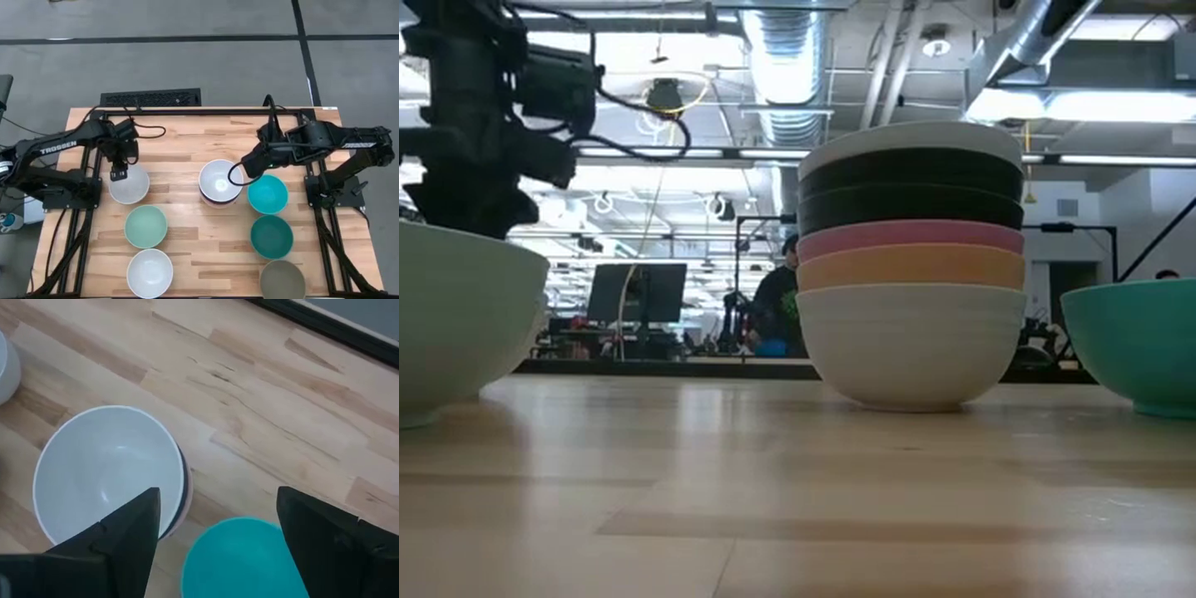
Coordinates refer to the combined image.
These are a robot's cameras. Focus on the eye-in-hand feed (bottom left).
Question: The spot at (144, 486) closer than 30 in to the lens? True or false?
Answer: True.

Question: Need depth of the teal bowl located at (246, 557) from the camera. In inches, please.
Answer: About 14.5 in.

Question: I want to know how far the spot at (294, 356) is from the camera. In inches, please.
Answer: About 17.4 in.

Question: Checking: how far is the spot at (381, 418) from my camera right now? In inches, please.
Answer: About 16.3 in.

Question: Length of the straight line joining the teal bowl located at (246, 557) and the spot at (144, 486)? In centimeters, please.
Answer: About 17.0 cm.

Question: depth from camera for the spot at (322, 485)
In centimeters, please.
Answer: About 39.8 cm.

